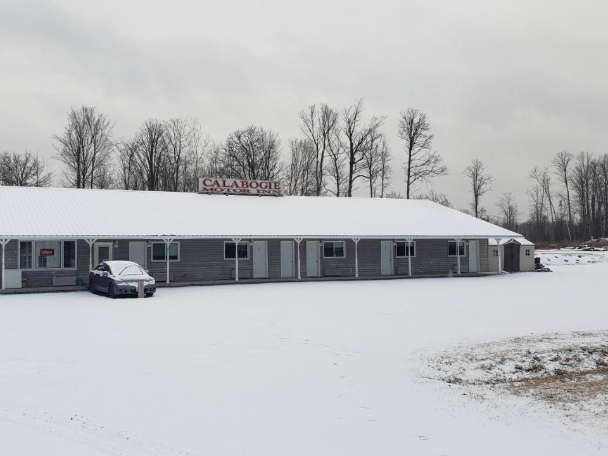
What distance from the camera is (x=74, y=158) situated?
4726cm

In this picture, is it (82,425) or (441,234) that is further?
(441,234)

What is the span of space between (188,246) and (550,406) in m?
19.8

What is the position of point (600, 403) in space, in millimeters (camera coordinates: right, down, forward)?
(4112, 2451, 7658)

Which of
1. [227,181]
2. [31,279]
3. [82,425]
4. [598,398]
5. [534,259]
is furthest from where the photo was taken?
[534,259]

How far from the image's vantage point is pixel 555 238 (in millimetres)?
81836

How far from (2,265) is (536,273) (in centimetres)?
3007

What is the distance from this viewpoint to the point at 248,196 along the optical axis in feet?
104

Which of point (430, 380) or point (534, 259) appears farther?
point (534, 259)

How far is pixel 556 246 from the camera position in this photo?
210 ft

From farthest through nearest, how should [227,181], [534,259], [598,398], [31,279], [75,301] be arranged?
1. [534,259]
2. [227,181]
3. [31,279]
4. [75,301]
5. [598,398]

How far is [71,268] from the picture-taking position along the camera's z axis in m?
22.3

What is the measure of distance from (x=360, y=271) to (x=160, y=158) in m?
27.9

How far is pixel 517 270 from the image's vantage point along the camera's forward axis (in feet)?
117

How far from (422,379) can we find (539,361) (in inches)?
109

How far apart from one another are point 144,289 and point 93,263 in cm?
554

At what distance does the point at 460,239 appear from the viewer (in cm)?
3086

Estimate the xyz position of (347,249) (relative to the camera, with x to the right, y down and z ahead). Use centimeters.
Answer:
(236, 117, 2920)

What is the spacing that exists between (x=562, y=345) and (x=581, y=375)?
2120 millimetres

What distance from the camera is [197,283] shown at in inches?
954

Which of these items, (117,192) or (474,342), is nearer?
(474,342)

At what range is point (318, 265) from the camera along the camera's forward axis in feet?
93.1

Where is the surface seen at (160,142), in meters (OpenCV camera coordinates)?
(-13.74, -8.22, 49.58)
